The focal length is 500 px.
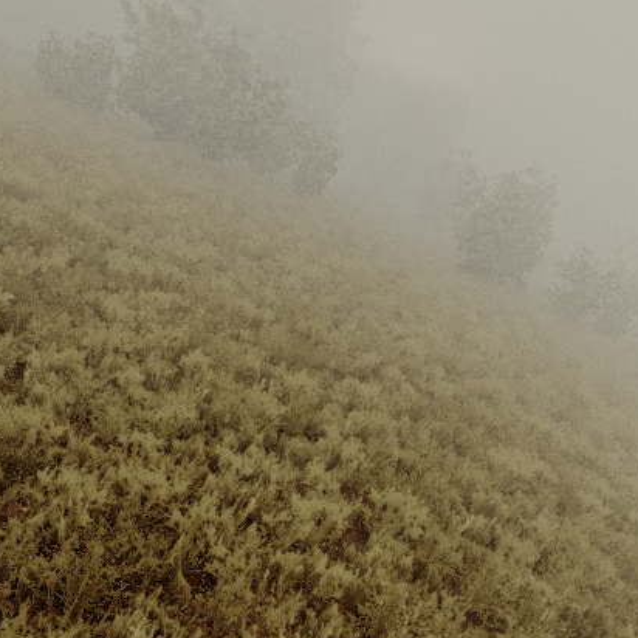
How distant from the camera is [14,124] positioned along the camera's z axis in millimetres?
15675

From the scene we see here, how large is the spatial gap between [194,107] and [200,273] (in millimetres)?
15861

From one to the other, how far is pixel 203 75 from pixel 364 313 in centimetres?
1767

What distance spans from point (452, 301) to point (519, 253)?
1146cm

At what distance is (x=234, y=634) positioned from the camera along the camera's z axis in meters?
4.10

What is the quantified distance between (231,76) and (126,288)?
60.2 ft

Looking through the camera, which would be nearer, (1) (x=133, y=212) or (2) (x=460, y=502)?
(2) (x=460, y=502)

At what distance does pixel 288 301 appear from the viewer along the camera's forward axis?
10812mm

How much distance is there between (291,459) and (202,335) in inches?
96.9

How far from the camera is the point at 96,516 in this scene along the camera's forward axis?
4592 mm

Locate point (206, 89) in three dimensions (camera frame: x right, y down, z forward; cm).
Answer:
(-500, -1047, 2280)

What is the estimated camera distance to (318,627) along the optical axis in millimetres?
4324

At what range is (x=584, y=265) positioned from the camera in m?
24.2

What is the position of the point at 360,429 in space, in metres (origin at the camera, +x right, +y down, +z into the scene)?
(0.63, 1.62, 7.30)

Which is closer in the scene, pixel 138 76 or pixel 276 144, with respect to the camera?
pixel 138 76

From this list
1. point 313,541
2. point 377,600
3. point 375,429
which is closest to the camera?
point 377,600

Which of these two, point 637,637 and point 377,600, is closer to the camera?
point 377,600

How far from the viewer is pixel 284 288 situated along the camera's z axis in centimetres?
1185

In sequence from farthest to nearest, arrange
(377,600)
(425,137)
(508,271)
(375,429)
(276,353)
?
(425,137)
(508,271)
(276,353)
(375,429)
(377,600)

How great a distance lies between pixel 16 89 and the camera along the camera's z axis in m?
23.0

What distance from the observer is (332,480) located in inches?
239

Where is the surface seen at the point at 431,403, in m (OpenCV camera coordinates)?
(2.00, 1.47, 8.58)

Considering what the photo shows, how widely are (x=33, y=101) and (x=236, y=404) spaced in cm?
2243
